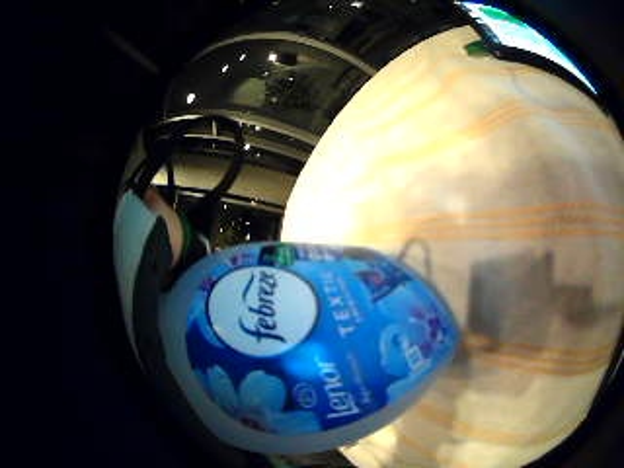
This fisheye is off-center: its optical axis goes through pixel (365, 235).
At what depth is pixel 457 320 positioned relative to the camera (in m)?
0.077

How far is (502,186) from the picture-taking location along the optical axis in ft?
0.203

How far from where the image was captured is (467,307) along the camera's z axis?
0.073 meters

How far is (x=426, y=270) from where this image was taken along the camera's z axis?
0.100 meters

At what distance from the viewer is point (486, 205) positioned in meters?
0.070

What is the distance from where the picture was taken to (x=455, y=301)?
0.080 meters

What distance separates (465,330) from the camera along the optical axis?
71mm

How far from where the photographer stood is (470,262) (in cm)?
7.5
